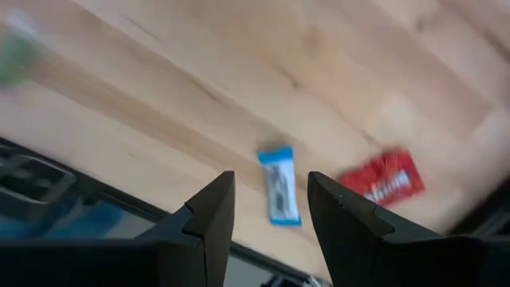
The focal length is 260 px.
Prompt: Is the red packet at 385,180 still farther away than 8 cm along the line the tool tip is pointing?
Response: Yes.

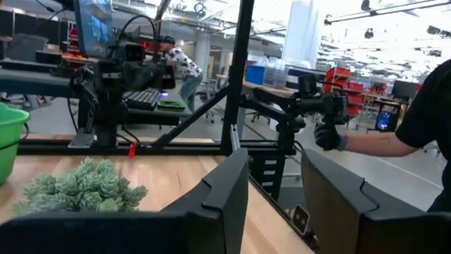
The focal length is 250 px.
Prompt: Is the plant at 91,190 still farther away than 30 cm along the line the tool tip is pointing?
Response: No.

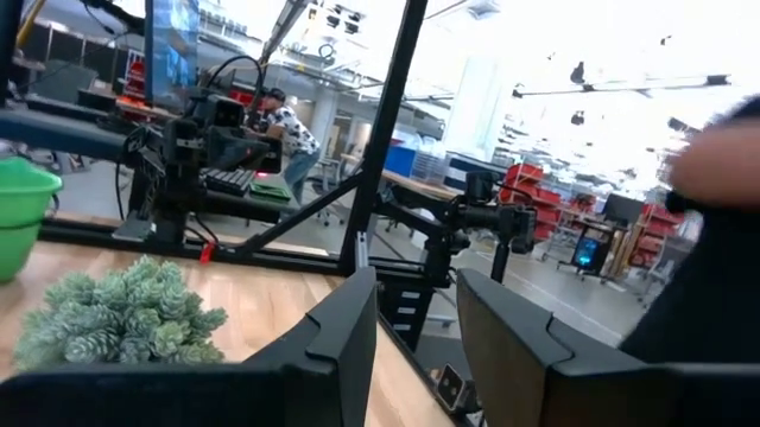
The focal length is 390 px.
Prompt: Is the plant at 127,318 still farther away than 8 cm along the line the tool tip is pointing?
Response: Yes.

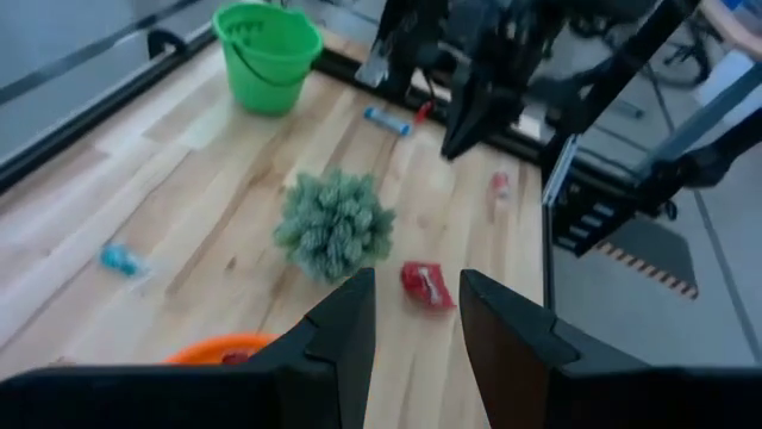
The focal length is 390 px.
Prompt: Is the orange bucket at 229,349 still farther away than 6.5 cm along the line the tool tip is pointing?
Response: Yes.

